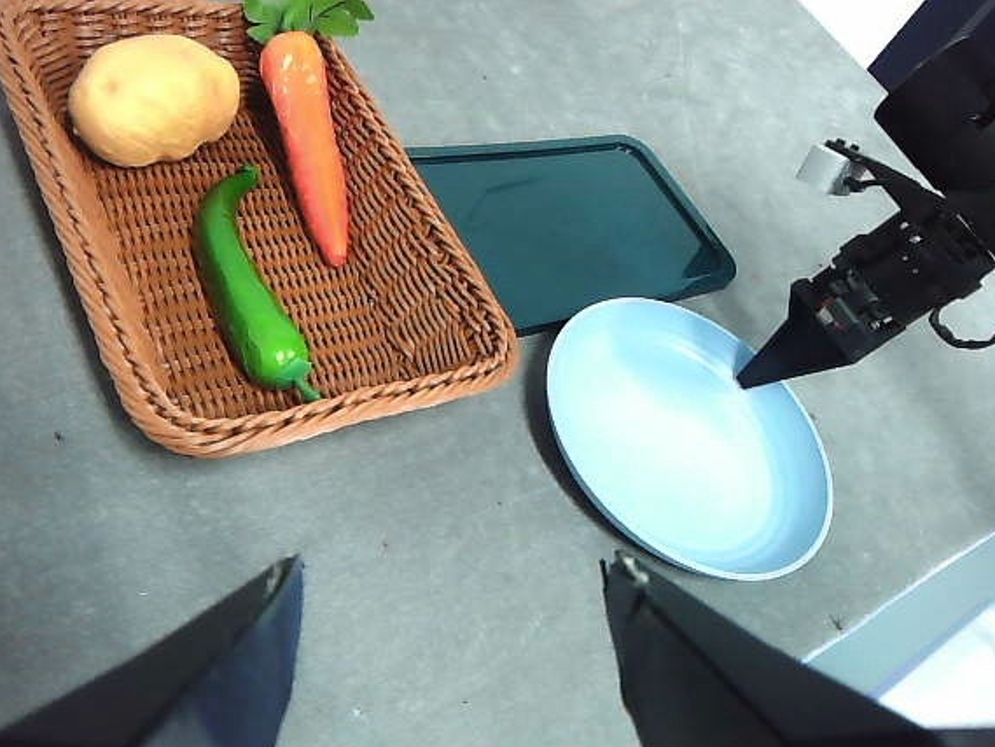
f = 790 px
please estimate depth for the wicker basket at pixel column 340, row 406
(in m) 0.347
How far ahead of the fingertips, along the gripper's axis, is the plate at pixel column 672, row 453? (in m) 0.354
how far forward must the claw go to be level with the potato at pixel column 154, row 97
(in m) 0.335
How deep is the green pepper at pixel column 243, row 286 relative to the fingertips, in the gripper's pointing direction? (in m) 0.284
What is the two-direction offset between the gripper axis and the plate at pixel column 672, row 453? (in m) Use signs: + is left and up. [-0.134, -0.124]
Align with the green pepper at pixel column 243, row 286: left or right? left
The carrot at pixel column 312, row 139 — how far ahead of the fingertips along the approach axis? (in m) 0.373
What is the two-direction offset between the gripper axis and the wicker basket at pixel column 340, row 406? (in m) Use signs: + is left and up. [+0.052, -0.046]
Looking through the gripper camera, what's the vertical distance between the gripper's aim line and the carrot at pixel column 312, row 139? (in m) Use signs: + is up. +0.062
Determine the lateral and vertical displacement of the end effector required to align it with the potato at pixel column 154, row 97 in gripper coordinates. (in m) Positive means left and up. [+0.156, +0.082]
